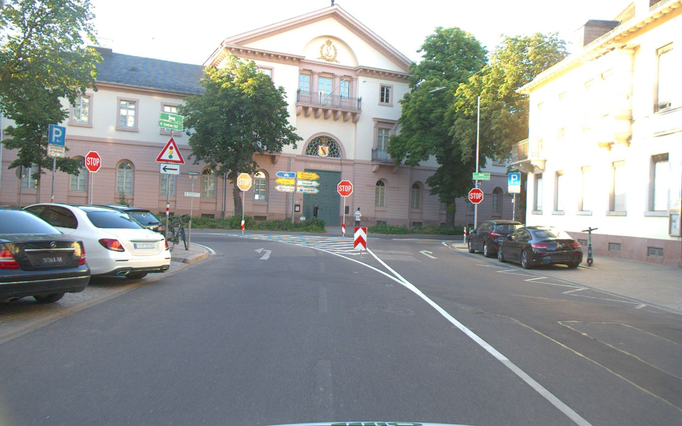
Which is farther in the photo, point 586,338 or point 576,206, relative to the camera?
point 576,206

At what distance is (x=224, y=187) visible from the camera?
45.1 meters

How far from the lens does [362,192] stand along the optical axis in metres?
49.6

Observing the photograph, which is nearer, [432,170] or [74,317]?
[74,317]

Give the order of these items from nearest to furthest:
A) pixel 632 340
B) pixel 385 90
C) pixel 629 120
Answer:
pixel 632 340 < pixel 629 120 < pixel 385 90

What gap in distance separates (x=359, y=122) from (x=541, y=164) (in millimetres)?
22268

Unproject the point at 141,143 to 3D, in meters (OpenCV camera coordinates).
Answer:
(-15.22, -4.66, 42.48)

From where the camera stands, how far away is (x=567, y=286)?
14042 millimetres

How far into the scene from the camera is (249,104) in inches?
1470

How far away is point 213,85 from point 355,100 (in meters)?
14.4

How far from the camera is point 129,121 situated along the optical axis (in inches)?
1668

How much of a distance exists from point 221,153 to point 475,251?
19.3 metres

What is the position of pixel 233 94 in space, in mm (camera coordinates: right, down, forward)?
(-7494, -7279, 37929)

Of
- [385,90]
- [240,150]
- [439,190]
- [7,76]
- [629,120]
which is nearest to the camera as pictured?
[629,120]

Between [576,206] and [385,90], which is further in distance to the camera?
[385,90]

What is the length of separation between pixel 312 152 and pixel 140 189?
18.9m

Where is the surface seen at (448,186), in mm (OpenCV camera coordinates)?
(8236, -1745, 46284)

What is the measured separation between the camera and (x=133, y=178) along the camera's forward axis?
4266cm

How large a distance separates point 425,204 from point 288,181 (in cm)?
1628

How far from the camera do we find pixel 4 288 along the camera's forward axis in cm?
721

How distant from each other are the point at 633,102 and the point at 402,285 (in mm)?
14344

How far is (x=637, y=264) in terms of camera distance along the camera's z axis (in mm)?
19133

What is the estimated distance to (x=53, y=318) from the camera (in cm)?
788
